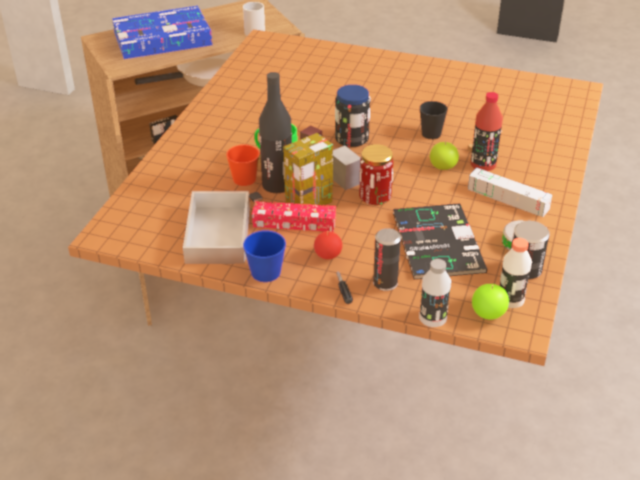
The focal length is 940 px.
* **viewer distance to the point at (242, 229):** 7.0 feet
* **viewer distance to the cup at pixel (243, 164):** 7.3 feet
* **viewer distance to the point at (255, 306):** 10.5 feet
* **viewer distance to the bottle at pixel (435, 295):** 6.1 feet
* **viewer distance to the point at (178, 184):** 7.5 feet
